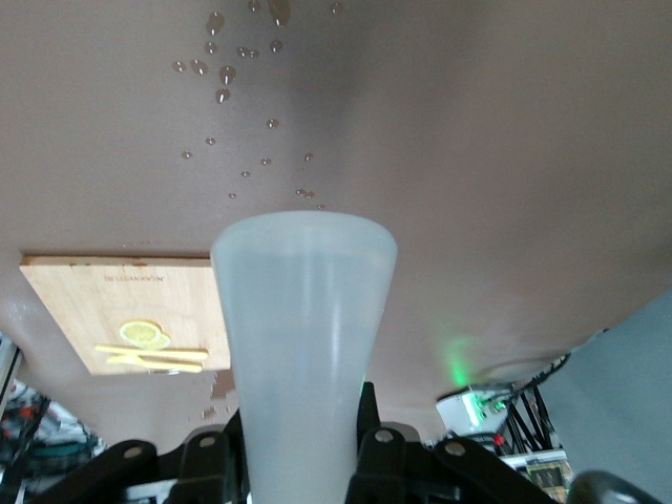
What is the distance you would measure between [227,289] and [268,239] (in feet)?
0.079

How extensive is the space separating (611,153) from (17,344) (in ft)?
2.832

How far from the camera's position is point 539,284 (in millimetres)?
711

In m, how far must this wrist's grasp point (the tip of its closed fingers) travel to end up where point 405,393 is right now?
1.038

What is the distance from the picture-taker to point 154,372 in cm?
76.9

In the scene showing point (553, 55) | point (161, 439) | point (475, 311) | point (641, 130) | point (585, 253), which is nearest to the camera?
point (553, 55)

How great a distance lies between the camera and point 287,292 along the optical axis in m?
0.129

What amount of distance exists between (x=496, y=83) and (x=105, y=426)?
112.5cm

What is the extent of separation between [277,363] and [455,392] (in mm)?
1190

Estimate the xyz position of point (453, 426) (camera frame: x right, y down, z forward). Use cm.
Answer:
(33.2, 50.3, 117.3)

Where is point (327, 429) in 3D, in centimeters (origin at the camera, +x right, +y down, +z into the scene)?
(-0.4, 5.4, 12.4)

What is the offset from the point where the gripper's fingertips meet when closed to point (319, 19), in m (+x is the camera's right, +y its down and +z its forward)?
(-0.004, -0.239, 0.145)

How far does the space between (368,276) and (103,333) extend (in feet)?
1.967

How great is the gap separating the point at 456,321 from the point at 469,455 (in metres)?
0.720

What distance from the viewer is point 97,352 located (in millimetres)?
648

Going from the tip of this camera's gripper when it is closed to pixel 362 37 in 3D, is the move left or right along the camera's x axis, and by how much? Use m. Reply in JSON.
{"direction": "right", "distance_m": 0.030}

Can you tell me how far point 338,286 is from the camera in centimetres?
13.1

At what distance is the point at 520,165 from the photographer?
467 mm

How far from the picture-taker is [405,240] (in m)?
0.553

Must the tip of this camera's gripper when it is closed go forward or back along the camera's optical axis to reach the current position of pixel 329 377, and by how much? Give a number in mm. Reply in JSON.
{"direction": "back", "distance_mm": 37}

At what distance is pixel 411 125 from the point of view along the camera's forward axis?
1.314 ft

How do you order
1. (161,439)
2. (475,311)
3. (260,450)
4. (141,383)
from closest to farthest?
(260,450)
(475,311)
(141,383)
(161,439)

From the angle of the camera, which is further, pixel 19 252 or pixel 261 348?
pixel 19 252

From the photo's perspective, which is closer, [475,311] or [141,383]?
[475,311]

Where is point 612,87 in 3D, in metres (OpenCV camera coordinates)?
(0.271, -0.164, 0.397)

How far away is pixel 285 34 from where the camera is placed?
31.4 centimetres

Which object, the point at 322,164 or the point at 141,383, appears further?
the point at 141,383
